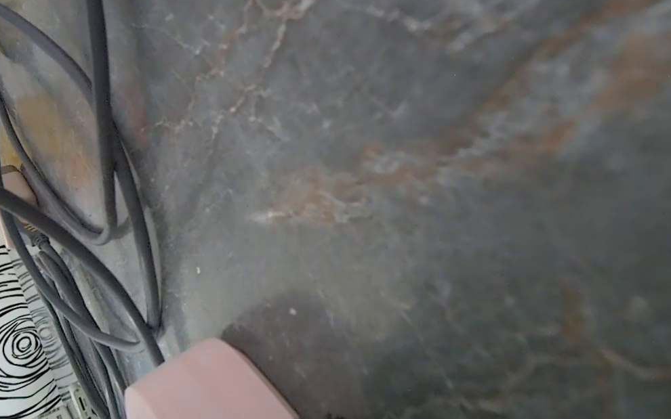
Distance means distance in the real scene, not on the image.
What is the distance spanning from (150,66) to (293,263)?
0.066 meters

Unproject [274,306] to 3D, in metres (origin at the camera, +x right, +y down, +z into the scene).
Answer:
(-0.015, 0.022, 0.112)

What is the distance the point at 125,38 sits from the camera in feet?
0.414

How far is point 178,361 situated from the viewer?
124 mm

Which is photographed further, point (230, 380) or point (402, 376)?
point (230, 380)

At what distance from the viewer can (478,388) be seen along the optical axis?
0.239 ft

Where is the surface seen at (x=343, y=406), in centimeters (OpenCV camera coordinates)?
(0.1, 4.0, 10.3)

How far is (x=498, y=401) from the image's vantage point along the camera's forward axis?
0.232 ft

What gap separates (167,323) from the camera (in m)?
0.179

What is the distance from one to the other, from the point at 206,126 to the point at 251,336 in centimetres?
5.5

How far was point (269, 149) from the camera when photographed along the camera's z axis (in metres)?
0.092

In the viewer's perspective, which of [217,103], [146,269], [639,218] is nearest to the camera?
[639,218]

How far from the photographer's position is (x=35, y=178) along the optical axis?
0.282 m

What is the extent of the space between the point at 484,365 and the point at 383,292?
1.9 cm

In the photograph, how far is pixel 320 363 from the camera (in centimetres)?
10.4

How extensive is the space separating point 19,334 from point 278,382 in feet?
2.428

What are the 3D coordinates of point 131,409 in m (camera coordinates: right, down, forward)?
(-0.055, 0.050, 0.122)

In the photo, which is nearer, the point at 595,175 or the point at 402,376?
the point at 595,175

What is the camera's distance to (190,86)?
4.23 inches

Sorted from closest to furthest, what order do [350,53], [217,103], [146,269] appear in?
[350,53] < [217,103] < [146,269]

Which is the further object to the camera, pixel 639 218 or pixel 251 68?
pixel 251 68

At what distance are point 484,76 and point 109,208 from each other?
0.149 meters
